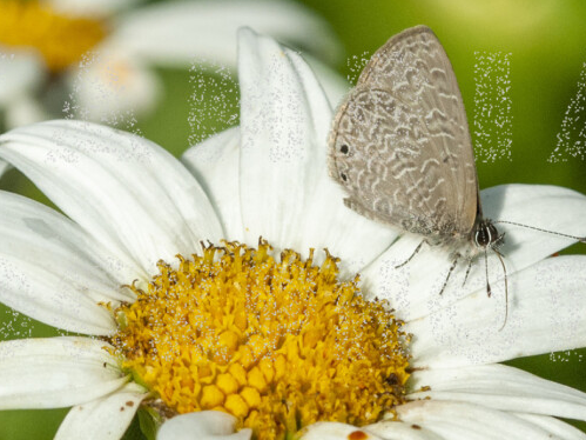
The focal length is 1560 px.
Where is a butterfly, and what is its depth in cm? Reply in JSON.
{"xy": [415, 151], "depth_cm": 11.5}
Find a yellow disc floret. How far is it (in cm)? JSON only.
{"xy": [263, 342], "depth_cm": 10.6}
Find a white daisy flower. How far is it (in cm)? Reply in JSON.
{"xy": [0, 60], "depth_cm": 14.0}
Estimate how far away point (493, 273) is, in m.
0.120
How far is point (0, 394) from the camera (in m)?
0.099
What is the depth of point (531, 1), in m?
0.138
